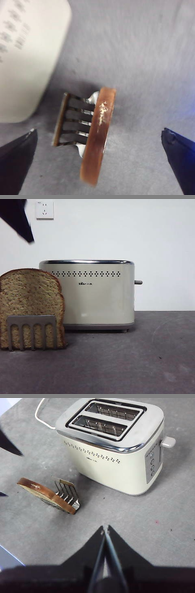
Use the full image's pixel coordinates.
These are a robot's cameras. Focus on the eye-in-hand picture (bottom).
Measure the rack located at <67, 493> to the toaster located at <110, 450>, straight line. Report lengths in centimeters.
23.0 centimeters
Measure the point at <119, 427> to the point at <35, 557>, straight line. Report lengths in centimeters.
37.9 centimeters
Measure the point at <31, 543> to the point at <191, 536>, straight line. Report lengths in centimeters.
40.3 centimeters
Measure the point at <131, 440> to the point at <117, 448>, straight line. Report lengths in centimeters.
3.2 centimeters
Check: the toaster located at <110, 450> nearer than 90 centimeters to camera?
yep
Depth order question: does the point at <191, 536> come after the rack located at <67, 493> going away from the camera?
nope
